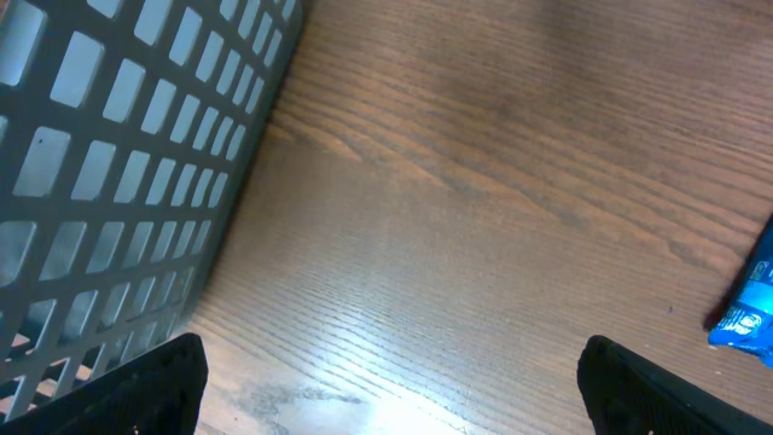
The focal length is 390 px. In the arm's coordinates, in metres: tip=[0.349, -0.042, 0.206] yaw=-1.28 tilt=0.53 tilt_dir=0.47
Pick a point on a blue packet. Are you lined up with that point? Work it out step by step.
Blue packet: at (742, 331)
Where the gripper would land: (415, 278)
Error right in the picture: about 0.225 m
Error up in the picture: about -0.031 m
Picture right, in the arm's axes = (cos(yaw), sin(yaw)) = (cos(-1.28), sin(-1.28)) = (0.287, -0.958)
Picture up, in the arm's axes = (-sin(yaw), cos(yaw)) = (0.958, 0.287)
Move = error right * picture right + error up * picture up = 0.225 * (0.287, -0.958) + (-0.031) * (0.958, 0.287) = (0.035, -0.224) m
New position = tip + move = (0.349, -0.042) + (0.035, -0.224) = (0.384, -0.266) m
Length of the move = sqrt(0.035^2 + (-0.224)^2) = 0.227 m
Lined up (within 0.02 m)? 0.227 >= 0.02, so no
